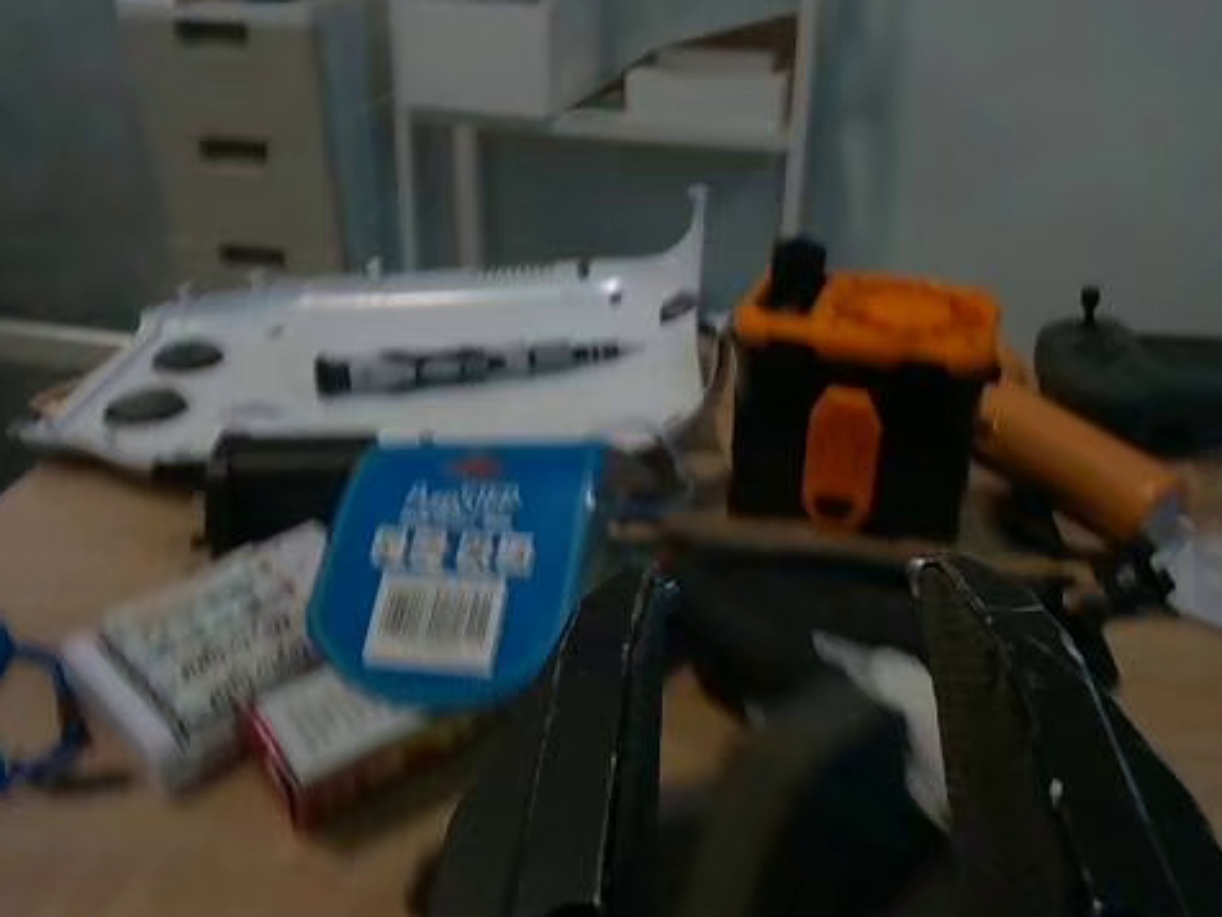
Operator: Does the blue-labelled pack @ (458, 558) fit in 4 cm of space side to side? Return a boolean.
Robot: false
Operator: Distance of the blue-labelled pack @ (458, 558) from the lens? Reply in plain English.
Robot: From where the picture was taken, the blue-labelled pack @ (458, 558) is about 27.5 cm away.
